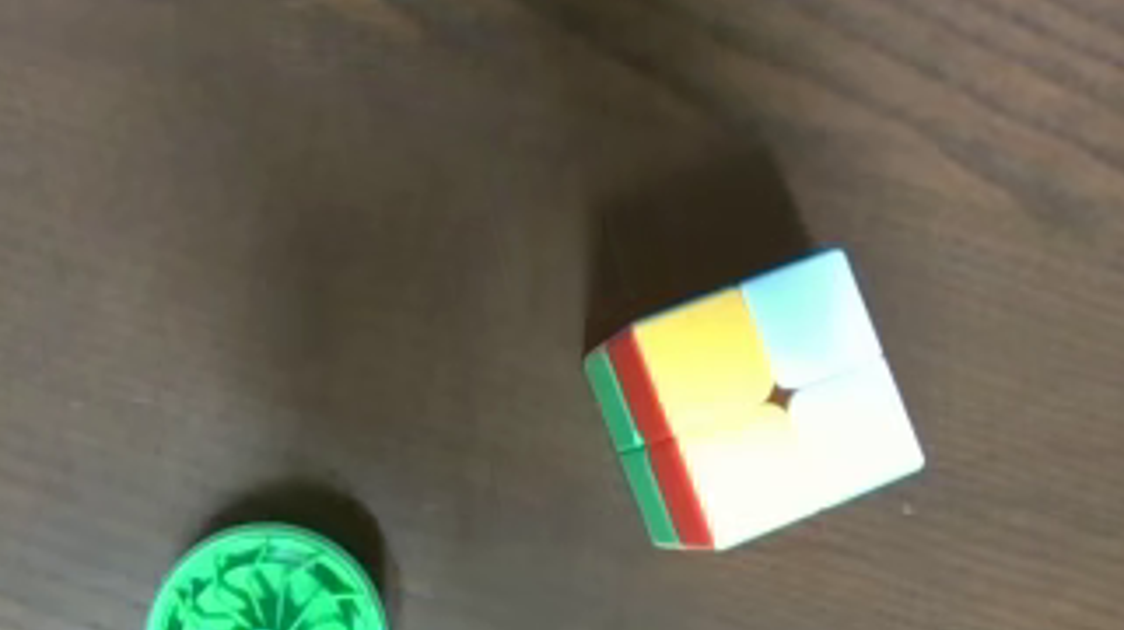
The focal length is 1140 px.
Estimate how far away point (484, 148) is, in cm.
27.8
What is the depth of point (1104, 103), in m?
0.30
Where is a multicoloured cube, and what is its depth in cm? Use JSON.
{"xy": [744, 383], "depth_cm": 23.1}
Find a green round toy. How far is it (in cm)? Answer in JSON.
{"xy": [267, 624], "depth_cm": 24.1}
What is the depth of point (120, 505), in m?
0.26
